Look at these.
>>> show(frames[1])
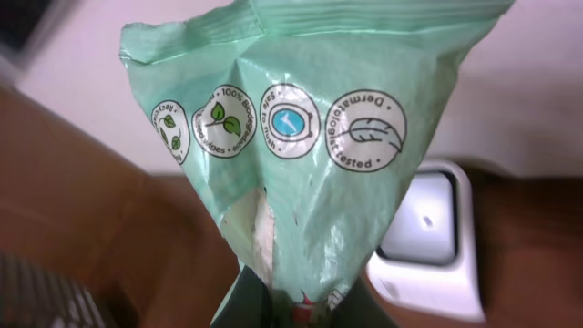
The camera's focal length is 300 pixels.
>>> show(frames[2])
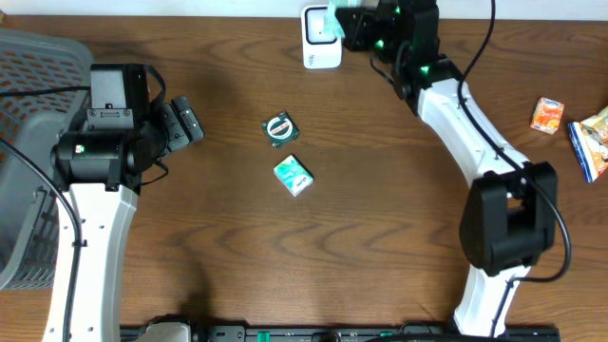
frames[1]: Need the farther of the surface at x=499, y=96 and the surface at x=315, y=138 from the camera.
the surface at x=499, y=96

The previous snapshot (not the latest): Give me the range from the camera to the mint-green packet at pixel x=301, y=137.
0.066 m

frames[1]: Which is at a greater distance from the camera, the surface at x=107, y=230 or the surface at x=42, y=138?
the surface at x=107, y=230

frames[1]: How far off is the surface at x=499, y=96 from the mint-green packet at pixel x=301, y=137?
0.229 m

